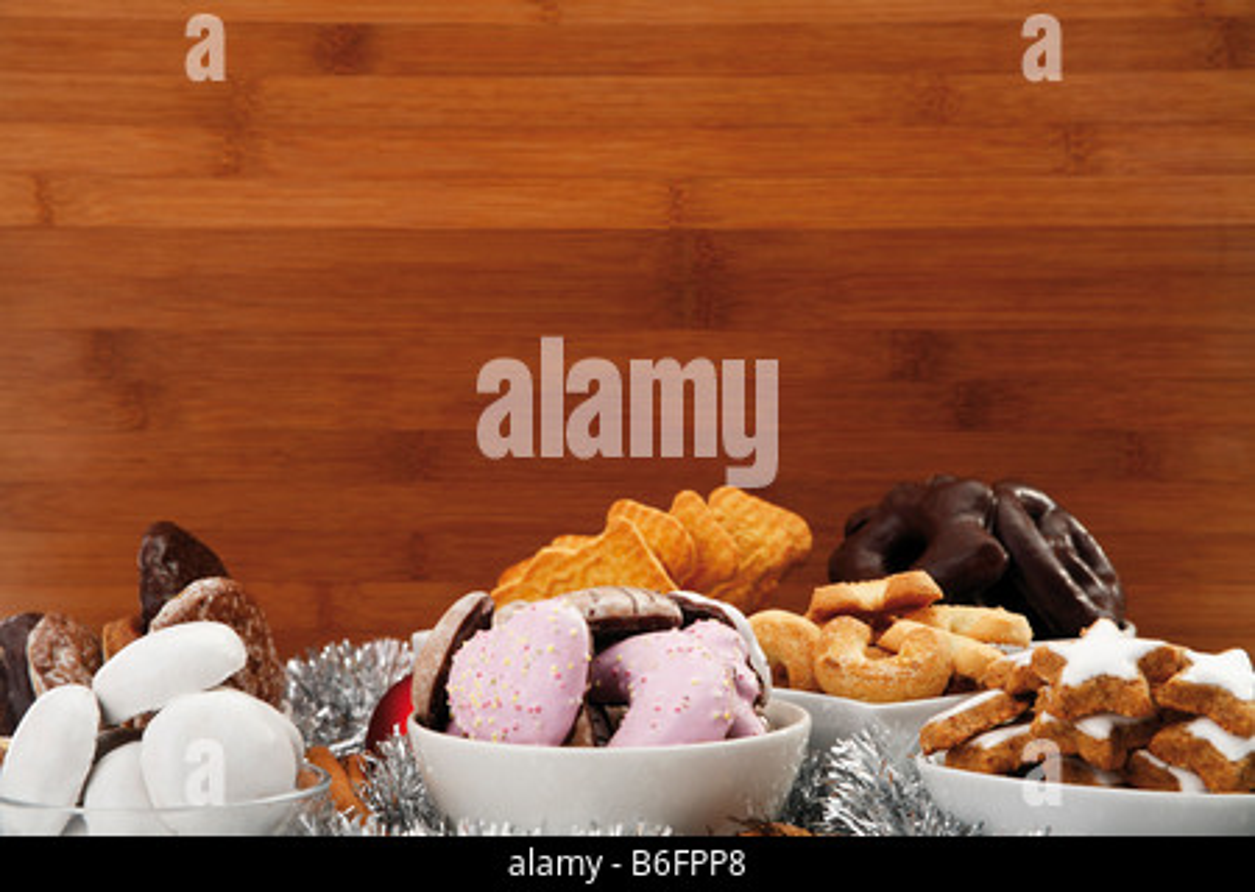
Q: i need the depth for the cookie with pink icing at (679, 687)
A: 76.5 cm
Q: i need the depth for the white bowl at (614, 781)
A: 75.1 cm
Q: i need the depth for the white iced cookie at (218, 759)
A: 73.2 cm
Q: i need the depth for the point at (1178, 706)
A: 74.2 cm
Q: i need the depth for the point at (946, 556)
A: 107.9 cm
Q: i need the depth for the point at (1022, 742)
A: 76.4 cm
